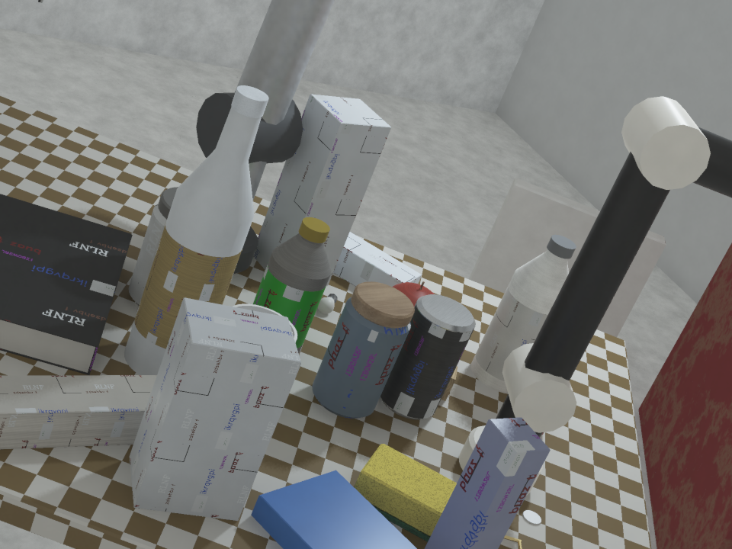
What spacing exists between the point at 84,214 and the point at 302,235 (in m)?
0.313

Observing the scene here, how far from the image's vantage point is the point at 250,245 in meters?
1.469

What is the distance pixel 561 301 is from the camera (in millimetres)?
1200

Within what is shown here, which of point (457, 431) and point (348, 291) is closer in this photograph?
point (457, 431)

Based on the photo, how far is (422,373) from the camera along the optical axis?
4.288 feet

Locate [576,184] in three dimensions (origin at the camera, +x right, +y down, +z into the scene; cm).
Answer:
(73.5, -31.5, 440.7)

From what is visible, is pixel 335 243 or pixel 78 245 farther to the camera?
pixel 335 243

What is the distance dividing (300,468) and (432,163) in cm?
299.7

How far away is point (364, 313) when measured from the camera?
4.076 ft

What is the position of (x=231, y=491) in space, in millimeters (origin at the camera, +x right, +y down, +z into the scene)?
(-115, 185, 1078)

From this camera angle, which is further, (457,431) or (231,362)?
(457,431)

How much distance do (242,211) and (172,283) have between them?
0.097m

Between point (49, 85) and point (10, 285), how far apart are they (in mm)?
2487

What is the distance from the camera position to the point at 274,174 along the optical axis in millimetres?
3604

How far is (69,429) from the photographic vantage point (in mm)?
1091

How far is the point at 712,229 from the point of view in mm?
3870

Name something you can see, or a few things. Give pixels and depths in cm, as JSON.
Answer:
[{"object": "bottle", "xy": [522, 310], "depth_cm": 141.1}, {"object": "box", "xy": [325, 174], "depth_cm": 141.9}]

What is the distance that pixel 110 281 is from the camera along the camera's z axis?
4.247 feet
